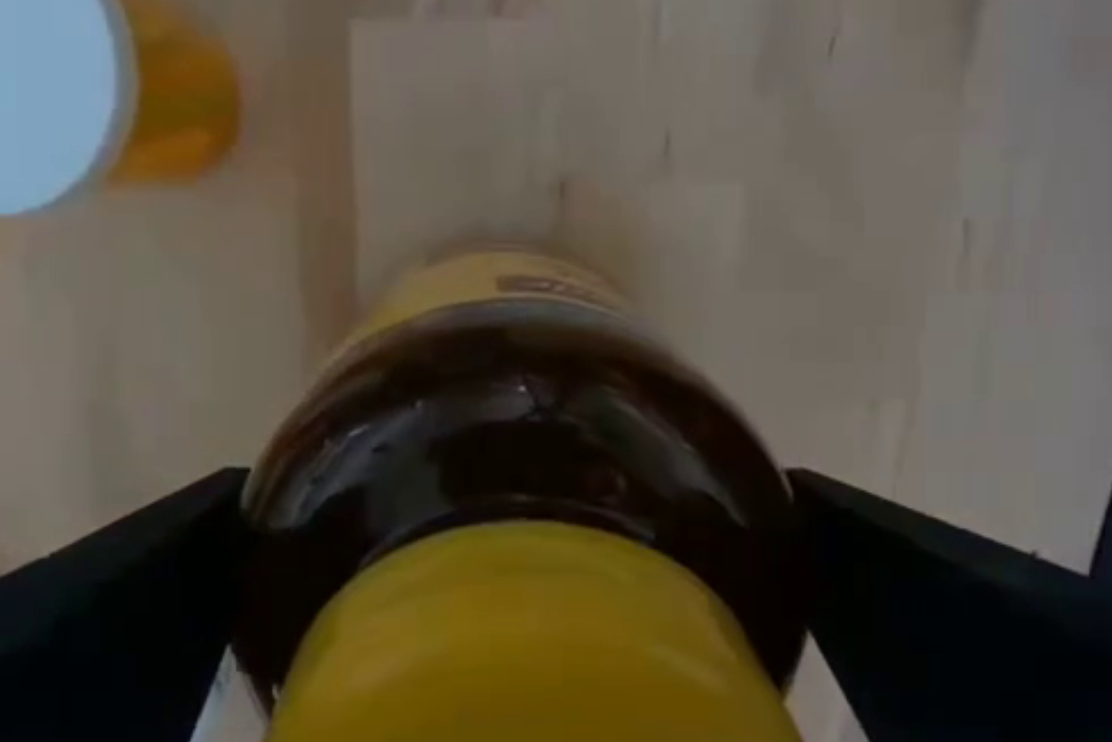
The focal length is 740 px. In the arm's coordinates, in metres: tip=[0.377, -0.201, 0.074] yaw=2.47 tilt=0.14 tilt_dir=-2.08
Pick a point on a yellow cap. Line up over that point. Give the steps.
Yellow cap: at (523, 654)
Going straight down, the gripper lands at: (506, 383)
Gap right in the picture ≈ -0.004 m
Gap up in the picture ≈ 0.010 m (measured in the arm's xy plane; from this camera angle, the point appears below the landing spot)
Picture right, in the arm's axes = (cos(yaw), sin(yaw)) = (cos(2.47), sin(2.47)) = (-0.783, 0.622)
Picture up, in the arm's axes = (-sin(yaw), cos(yaw)) = (-0.622, -0.783)
Move = gap right * picture right + gap up * picture up = -0.004 * (-0.783, 0.622) + 0.010 * (-0.622, -0.783) = (-0.003, -0.010) m
Target = tip + move = (0.377, -0.201) + (-0.003, -0.010) = (0.374, -0.211) m
Distance to move = sqrt((-0.003)^2 + (-0.010)^2) = 0.010 m
Lined up already (within 0.02 m)? 0.010 < 0.02, so yes
